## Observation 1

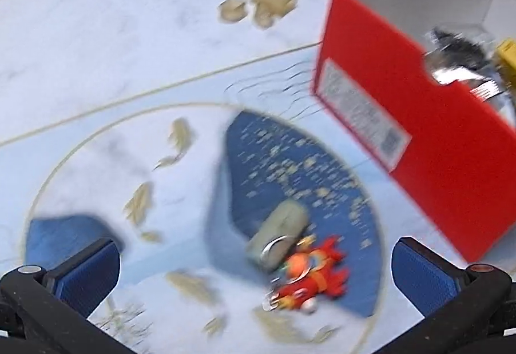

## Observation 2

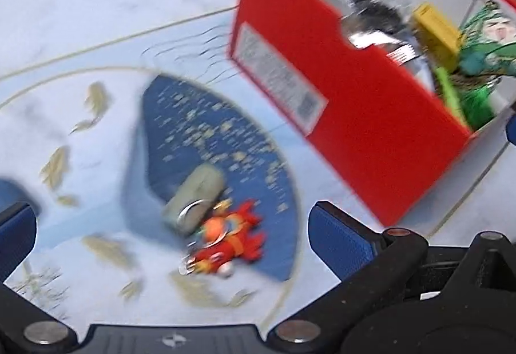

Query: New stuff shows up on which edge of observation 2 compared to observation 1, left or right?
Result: right
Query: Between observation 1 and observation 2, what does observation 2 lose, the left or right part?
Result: left
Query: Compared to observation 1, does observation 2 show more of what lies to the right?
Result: yes
